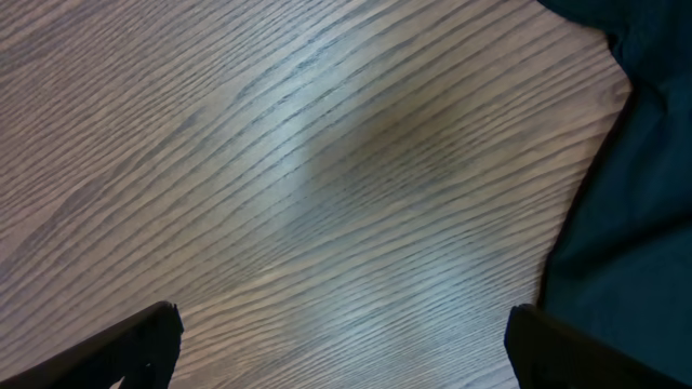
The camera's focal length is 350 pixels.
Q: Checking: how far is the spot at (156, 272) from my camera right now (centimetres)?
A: approximately 27.0 cm
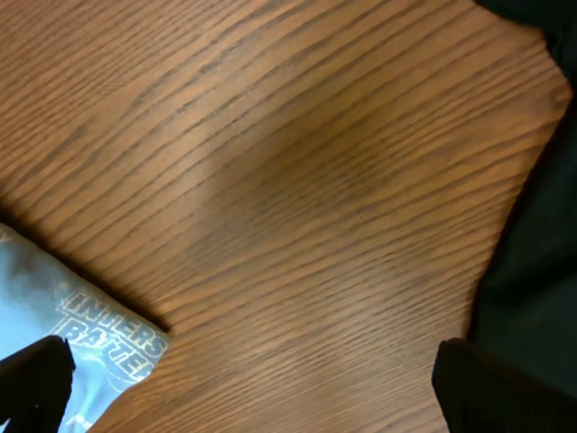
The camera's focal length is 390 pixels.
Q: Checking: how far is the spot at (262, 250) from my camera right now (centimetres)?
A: approximately 25.2 cm
